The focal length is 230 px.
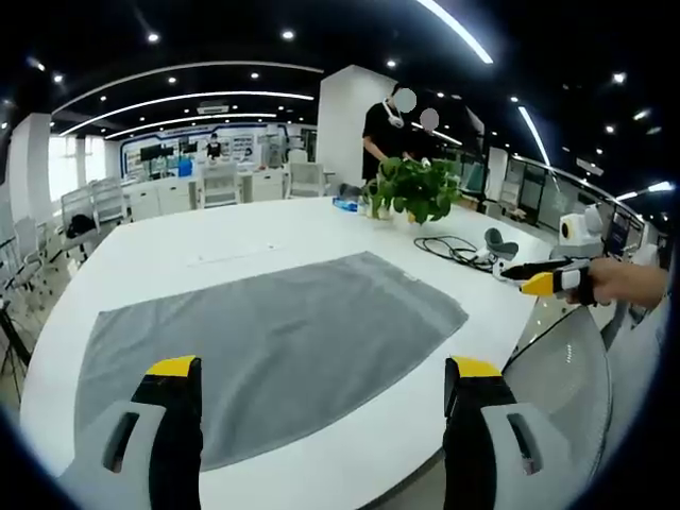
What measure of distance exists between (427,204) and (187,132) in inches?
270.26

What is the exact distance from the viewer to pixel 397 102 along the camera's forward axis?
1.446m

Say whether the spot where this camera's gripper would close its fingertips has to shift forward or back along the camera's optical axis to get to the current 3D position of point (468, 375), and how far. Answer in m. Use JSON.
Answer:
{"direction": "back", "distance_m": 0.044}

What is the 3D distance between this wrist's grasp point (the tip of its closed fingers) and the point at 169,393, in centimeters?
9.0

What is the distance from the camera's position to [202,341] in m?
0.291

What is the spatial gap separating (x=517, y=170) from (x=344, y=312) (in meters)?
6.898

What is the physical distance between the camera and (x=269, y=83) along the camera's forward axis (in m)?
3.725

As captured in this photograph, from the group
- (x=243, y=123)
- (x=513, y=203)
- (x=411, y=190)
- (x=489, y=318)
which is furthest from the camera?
(x=243, y=123)

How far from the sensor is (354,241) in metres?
0.707

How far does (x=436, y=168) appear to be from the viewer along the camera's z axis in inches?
28.01

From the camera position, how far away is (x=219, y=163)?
8.047ft

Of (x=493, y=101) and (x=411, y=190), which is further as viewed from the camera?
(x=493, y=101)

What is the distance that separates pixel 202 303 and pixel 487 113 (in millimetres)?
5332

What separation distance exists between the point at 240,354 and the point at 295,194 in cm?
277.4

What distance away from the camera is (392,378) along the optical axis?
270mm

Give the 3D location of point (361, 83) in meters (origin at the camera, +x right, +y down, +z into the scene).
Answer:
(0.454, -2.800, 2.786)

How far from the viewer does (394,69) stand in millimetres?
2680

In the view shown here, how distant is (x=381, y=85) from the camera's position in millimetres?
2902

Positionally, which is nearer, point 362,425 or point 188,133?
point 362,425

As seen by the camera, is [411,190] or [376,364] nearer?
[376,364]

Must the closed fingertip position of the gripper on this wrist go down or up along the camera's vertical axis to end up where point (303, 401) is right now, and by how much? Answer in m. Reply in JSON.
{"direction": "down", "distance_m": 0.122}

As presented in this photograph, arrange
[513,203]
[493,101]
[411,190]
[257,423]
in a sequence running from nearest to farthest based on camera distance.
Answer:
[257,423] → [411,190] → [493,101] → [513,203]

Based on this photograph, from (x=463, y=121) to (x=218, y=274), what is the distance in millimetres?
1984

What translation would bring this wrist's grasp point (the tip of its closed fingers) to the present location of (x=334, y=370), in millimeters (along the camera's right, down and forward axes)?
(4, 101, 155)

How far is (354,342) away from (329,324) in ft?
0.178

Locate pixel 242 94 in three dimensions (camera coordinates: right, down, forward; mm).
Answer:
(-2081, -3770, 3840)

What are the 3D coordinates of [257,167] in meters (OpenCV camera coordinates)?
(-1.068, -1.281, 2.868)
